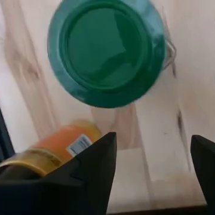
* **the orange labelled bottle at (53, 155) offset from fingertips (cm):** left: 6.6, down: 1.9 and forward: 1.4
